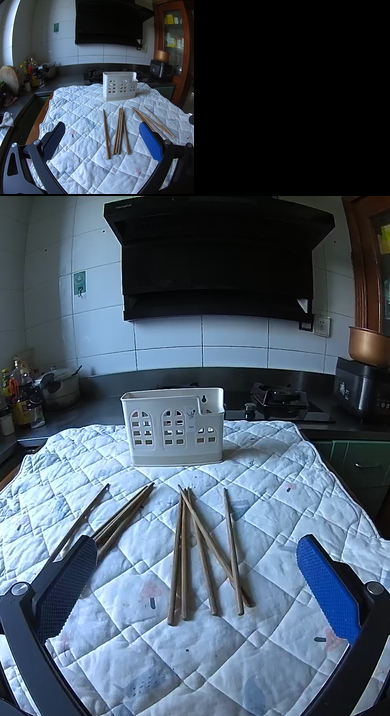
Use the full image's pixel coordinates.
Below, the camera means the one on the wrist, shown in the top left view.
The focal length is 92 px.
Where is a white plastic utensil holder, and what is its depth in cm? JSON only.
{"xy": [119, 88], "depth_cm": 46.8}
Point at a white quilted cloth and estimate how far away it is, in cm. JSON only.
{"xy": [78, 119], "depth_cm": 36.3}
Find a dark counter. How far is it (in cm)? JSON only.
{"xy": [65, 82], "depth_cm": 84.1}
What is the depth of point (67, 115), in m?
0.380
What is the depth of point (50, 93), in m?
0.659
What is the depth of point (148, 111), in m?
0.405
